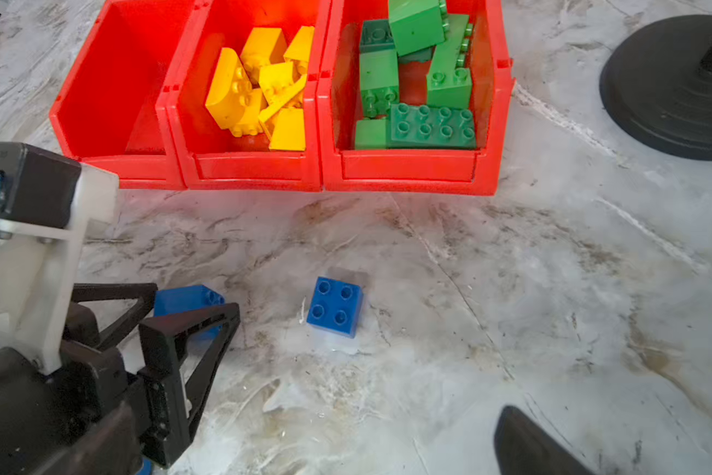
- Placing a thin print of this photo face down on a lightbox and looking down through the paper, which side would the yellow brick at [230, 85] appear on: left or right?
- right
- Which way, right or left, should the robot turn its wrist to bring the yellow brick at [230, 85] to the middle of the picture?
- left
